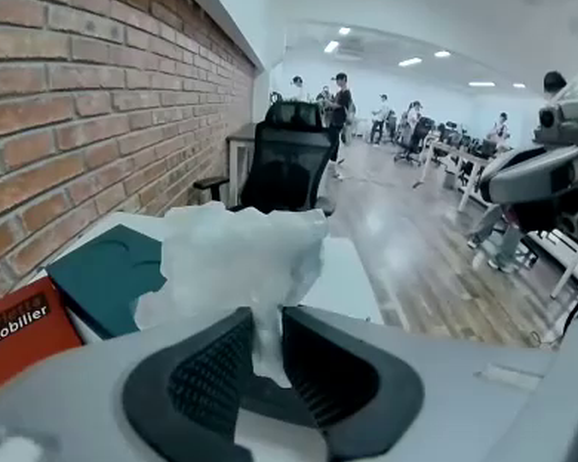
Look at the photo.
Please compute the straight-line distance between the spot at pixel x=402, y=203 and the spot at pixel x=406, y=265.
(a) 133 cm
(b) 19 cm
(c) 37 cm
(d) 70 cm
a
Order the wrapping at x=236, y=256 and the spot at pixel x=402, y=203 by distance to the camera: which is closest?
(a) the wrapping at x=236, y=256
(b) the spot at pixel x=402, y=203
a
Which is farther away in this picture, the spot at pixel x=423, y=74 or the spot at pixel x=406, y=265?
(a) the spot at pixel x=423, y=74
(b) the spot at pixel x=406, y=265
a
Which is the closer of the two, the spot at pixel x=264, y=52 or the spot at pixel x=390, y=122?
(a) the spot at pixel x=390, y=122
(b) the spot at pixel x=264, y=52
b
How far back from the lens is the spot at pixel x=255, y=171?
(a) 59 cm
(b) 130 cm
b
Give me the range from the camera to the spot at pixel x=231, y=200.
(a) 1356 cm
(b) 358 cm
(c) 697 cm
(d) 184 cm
d
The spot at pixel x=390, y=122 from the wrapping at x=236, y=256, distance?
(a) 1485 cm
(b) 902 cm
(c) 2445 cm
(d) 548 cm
d
